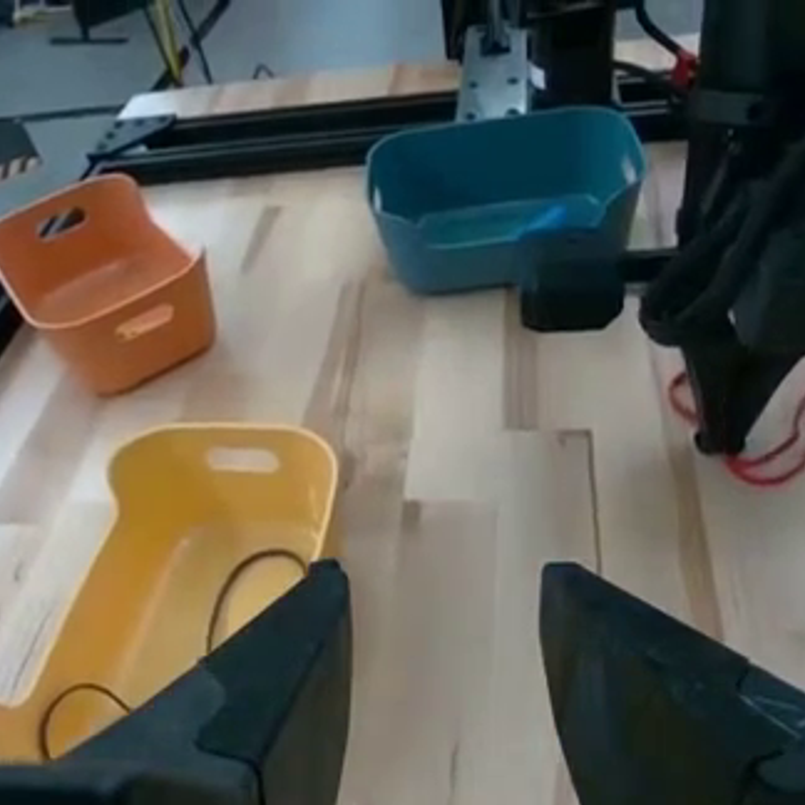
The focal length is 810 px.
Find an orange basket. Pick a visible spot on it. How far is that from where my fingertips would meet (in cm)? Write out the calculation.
Where the fingertips would meet: at (449, 595), depth: about 11.0 cm
Orange basket: at (103, 274), depth: about 54.3 cm
Forward = object depth - fingertip depth = 54.3 - 11.0 = 43.3 cm
Right of the fingertips: about -19.4 cm
Down from the fingertips: about -14.1 cm
Straight-line distance = sqrt(forward^2 + right^2 + down^2) = sqrt(43.3^2 + (-19.4)^2 + (-14.1)^2) = 49.5 cm
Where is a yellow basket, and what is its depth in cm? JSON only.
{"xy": [170, 537], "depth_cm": 36.7}
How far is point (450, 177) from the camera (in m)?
0.512
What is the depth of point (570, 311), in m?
0.319
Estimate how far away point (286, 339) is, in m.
0.473
